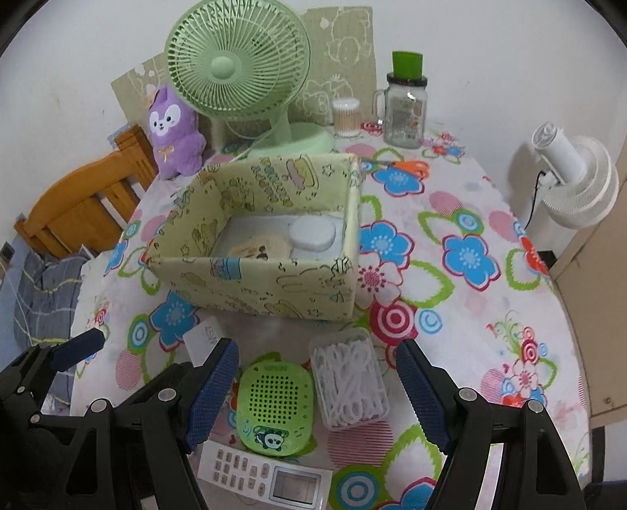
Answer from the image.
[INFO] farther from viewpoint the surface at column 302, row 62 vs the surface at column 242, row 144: the surface at column 242, row 144
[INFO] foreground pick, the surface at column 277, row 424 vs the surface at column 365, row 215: the surface at column 277, row 424
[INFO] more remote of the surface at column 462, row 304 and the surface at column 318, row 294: the surface at column 462, row 304
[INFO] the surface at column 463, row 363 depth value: 8.0 in
